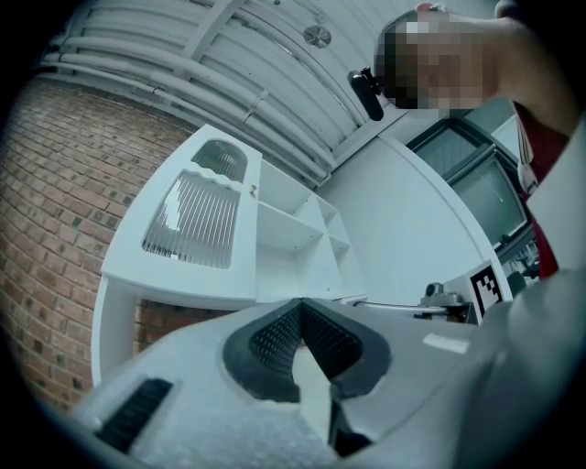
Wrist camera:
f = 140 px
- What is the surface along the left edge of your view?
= It is a brick wall.
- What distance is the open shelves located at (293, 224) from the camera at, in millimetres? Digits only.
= 606
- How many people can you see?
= I can see one person.
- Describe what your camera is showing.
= A fisheye view past gripper jaws shows a white cabinet with a ribbed glass door and open shelves against a brick wall, with a person leaning in at the upper right under a white ceiling with pipes.
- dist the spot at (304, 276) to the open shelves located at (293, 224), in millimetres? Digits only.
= 285
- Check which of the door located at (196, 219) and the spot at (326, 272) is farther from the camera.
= spot at (326, 272)
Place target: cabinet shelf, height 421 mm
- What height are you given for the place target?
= The place target's height is 421 mm.
